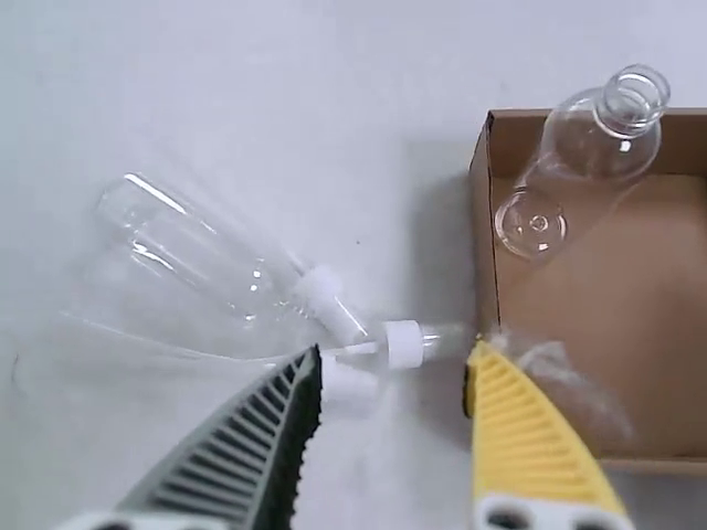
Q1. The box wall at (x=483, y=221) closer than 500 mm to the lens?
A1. yep

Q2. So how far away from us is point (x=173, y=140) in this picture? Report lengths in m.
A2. Approximately 0.259 m.

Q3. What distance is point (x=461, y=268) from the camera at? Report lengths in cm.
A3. Roughly 24.7 cm from the viewpoint.

